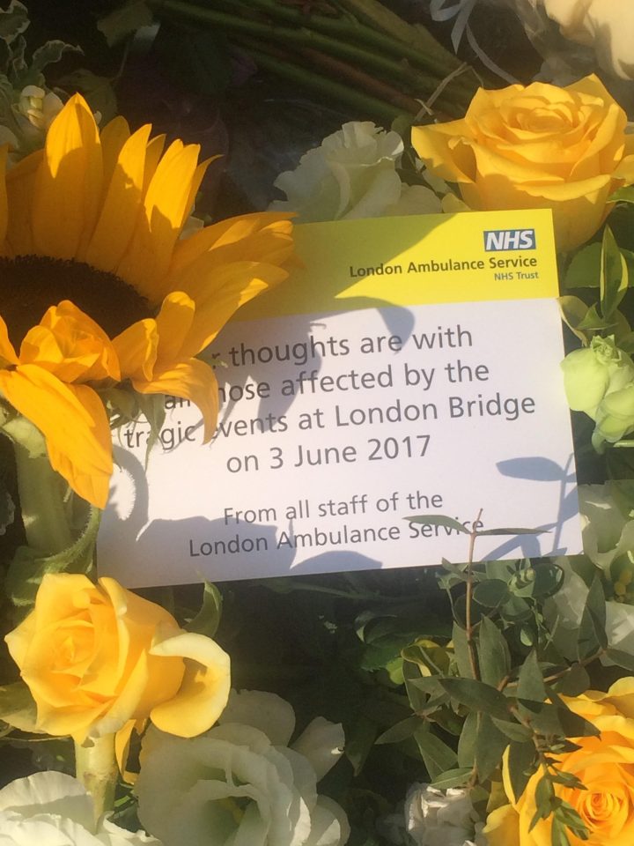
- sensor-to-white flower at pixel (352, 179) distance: 0.378m
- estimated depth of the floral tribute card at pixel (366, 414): 0.373m
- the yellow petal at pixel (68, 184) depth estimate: 0.354m
